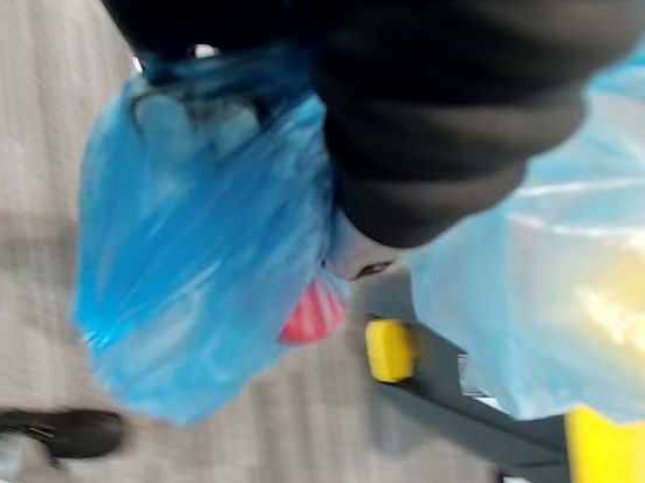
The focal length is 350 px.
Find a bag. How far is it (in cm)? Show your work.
Position in the image: (206, 179)
Edge pixels: (181, 62), (221, 403)
Size in the image = √((221 - 181)² + (403 - 62)²) = 343 px
Real size ≈ 8.7 cm
Distance from the camera = focal length · real size / size in the image = 350 · 8.7 / 343 = 8.9 cm
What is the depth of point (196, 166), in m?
0.080
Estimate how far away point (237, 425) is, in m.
0.636
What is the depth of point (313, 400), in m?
0.702
